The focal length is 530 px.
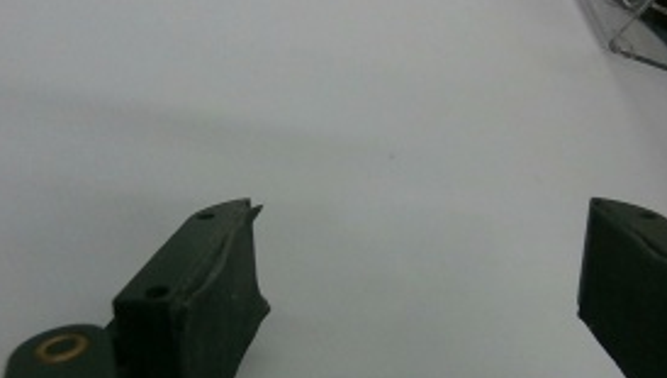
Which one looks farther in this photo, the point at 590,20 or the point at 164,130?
the point at 590,20

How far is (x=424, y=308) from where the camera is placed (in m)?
0.135

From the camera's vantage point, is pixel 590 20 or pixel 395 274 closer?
pixel 395 274

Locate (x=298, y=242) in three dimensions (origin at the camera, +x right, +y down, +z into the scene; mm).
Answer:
(-8, 13, 132)

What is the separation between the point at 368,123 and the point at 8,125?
0.305 feet

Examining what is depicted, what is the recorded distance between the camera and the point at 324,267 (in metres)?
0.131

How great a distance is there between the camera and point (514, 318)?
0.144 m

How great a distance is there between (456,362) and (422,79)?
0.331 feet

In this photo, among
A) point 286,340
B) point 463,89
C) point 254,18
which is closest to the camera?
point 286,340

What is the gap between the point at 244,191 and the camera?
5.30 inches

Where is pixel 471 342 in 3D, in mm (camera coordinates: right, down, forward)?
(36, 40, 134)

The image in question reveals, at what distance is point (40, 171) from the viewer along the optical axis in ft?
0.387

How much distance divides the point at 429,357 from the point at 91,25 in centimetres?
12.3

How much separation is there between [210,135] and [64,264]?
0.048 meters

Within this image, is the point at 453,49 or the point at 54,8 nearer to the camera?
the point at 54,8

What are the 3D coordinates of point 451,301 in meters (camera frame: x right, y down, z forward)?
(0.032, 0.030, 0.139)

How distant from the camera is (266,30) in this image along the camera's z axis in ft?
0.560

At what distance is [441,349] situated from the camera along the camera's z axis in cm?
13.0

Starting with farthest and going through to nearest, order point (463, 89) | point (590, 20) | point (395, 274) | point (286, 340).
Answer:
point (590, 20)
point (463, 89)
point (395, 274)
point (286, 340)

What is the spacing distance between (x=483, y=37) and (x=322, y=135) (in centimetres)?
10.5

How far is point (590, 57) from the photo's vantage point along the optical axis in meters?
0.249

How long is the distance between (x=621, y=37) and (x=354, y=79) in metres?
0.180

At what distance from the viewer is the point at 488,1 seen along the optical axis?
24.0 cm
